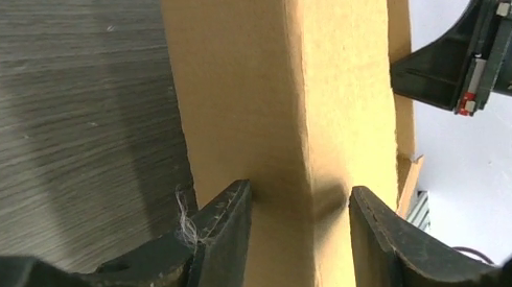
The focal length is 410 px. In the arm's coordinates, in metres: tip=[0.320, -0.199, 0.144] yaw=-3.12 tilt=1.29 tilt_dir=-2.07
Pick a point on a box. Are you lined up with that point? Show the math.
Box: pixel (284, 1)
Spot straight below the gripper: (296, 185)
Offset right in the image ≈ -0.029 m
Offset up in the image ≈ 0.057 m
Image right, in the arm's axes = (cos(yaw), sin(yaw)) = (cos(-3.12), sin(-3.12)) = (-1.000, -0.022)
Image up, in the arm's axes = (-sin(yaw), cos(yaw)) = (0.022, -1.000)
Move = offset right * image right + offset up * image up = -0.029 * (-1.000, -0.022) + 0.057 * (0.022, -1.000) = (0.030, -0.056) m
Goal = tip + move = (0.320, -0.199) + (0.030, -0.056) = (0.350, -0.255) m
Length of the move = sqrt(0.030^2 + (-0.056)^2) = 0.064 m
Lined up (within 0.02 m)? 0.064 >= 0.02, so no
